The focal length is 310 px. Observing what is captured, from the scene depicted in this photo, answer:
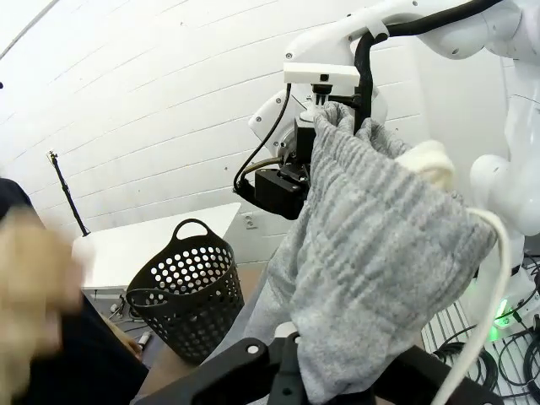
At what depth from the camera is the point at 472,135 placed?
1.459 meters

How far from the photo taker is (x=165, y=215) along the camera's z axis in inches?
79.53

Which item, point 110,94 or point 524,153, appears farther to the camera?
point 110,94

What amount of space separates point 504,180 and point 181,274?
29.49 inches

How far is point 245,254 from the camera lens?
209.8 centimetres

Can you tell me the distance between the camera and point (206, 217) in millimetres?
1364

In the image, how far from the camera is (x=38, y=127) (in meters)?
1.902

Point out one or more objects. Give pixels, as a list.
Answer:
- white drawstring (501, 280)

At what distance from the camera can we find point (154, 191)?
1961 millimetres

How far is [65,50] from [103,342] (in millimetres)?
2037

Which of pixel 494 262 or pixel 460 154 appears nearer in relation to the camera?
pixel 494 262

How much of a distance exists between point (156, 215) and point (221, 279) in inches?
64.90

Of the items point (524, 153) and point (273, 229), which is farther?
point (273, 229)

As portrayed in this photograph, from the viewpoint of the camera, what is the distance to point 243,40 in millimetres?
1505

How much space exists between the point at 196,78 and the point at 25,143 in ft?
5.643

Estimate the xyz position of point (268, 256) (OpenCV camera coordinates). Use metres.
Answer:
(-0.005, 0.344, 2.079)

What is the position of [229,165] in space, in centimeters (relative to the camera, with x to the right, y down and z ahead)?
(-24.0, -24.4, 179.2)

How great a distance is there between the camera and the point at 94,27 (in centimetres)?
150.9
